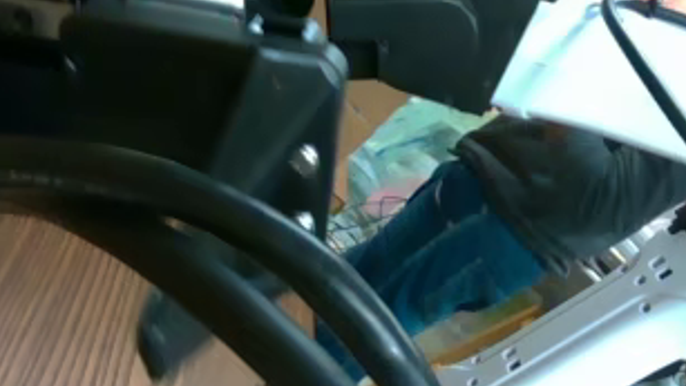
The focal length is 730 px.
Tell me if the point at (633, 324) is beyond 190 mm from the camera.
Yes.
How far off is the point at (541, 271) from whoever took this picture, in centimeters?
I'd say 111.1 cm.
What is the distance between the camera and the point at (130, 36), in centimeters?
18.4 cm or so.
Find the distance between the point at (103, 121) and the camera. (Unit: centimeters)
It's roughly 20.1 cm from the lens.
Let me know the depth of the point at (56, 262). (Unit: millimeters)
548 mm or so.
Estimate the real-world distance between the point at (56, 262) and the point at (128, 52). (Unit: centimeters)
~39.9 cm
